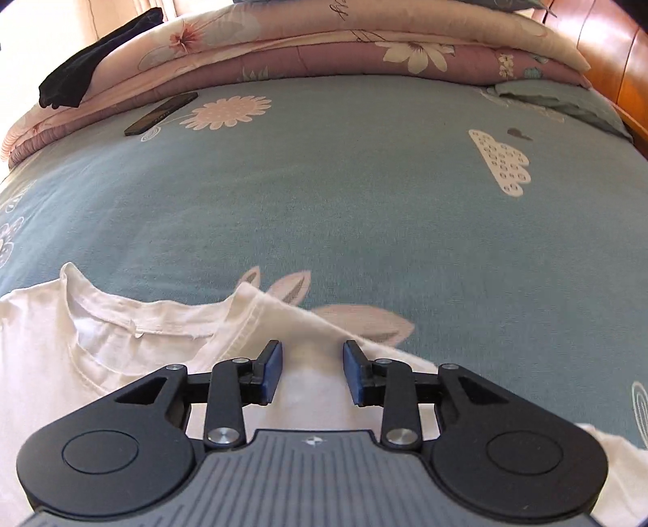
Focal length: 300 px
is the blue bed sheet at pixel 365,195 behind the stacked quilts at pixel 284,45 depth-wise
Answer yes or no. no
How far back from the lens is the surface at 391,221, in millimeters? 218 millimeters
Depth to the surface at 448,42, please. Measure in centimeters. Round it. 42 centimeters
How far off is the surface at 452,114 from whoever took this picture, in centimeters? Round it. 35 centimeters
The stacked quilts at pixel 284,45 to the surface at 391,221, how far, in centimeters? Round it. 50 centimeters
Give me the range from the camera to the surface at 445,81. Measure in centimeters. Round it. 47 centimeters
